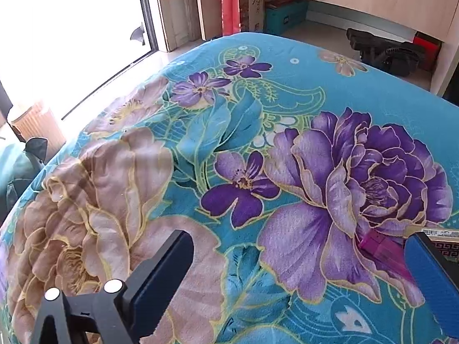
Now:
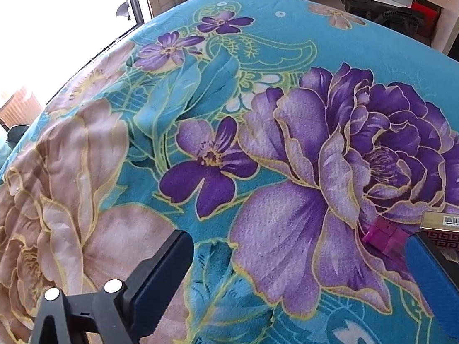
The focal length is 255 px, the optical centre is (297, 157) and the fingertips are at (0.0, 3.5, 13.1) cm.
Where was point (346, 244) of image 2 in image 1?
[346, 249]
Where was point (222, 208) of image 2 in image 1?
[252, 221]
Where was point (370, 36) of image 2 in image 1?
[371, 81]
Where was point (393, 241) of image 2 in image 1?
[382, 247]
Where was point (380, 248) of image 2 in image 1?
[371, 253]
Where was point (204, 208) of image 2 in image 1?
[237, 220]
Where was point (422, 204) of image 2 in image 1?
[406, 221]
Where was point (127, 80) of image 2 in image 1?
[166, 114]
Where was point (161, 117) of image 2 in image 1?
[201, 148]
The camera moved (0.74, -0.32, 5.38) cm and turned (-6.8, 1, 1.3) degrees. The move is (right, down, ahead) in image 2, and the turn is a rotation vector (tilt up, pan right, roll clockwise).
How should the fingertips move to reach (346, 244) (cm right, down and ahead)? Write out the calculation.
Match in image 1: (346, 249)
Lens distortion: small
Corrected for the turn = (346, 249) rotated by (6.8, -1, -1.3) degrees = (341, 215)
Shift in y = 215 - 244 = -29 px
Pixels from centre = 215 - 157 = 58 px
Depth = (focal length * move down - pixels from centre * move ahead) / shift = (255 * (-0.32) - 58 * 5.38) / (-29) = (-81.6 - 312.04) / (-29) = -393.64 / (-29) = 13.6 cm
Right of the camera ≈ 2.8 cm
Down from the camera ≈ 4.9 cm
Offset = (right, down, depth) - fingertips = (2.8, 4.9, 13.6) - (0.0, 3.5, 13.1) = (2.8, 1.4, 0.5) cm
Between the fingers? maybe
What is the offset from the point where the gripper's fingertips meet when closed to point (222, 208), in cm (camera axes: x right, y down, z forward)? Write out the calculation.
Match in image 1: (252, 221)
Lens distortion: small
Corrected for the turn = (252, 221) rotated by (6.8, -1, -1.3) degrees = (250, 191)
Shift in x = 250 - 222 = 28 px
Pixels from centre = 250 - 297 = -47 px
Depth = (focal length * move right - pixels from centre * move ahead) / shift = (255 * 0.74 - (-47) * 5.38) / 28 = (188.7 - (-252.86)) / 28 = 441.56 / 28 = 15.8 cm
Right of the camera ≈ -4.9 cm
Down from the camera ≈ 3.3 cm
Offset = (right, down, depth) - fingertips = (-4.9, 3.3, 15.8) - (0.0, 3.5, 13.1) = (-4.9, -0.2, 2.7) cm
Between the fingers? no
